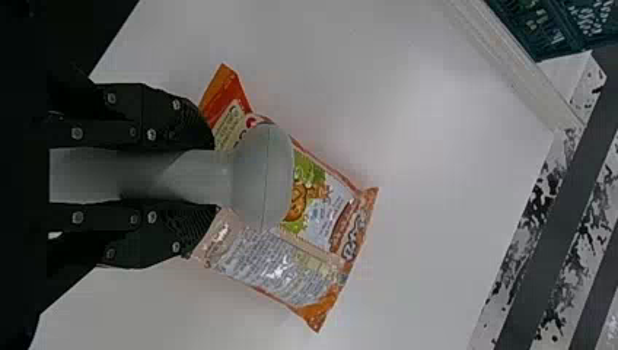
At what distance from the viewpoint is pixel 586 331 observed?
2118 millimetres

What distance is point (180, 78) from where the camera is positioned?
0.962 feet

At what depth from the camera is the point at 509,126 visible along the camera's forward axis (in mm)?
491

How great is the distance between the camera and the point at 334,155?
0.369 metres

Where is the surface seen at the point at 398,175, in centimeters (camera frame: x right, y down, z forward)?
(11.0, 0.3, 41.0)

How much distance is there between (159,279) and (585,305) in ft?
9.024

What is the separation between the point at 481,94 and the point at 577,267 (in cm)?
223.7

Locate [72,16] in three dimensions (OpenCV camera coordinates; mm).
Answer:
(-195, -127, 254)

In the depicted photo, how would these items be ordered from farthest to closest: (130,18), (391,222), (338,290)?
(391,222), (338,290), (130,18)

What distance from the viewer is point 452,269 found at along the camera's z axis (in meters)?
0.464

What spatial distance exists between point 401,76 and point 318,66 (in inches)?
4.56

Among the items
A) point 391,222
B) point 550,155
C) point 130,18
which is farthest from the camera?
point 550,155

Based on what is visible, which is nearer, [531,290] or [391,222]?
[391,222]

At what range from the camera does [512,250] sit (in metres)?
1.717

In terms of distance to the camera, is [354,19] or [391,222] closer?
[354,19]

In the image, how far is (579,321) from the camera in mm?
2071

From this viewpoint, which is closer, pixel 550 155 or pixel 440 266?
pixel 440 266

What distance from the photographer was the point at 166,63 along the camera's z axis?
0.288 metres

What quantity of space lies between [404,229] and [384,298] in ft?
0.309

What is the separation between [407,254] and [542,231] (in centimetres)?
185.6

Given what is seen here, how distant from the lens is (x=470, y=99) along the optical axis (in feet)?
1.482

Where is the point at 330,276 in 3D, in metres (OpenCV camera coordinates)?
(0.016, 0.101, 0.312)

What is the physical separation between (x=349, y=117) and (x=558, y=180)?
202.8cm
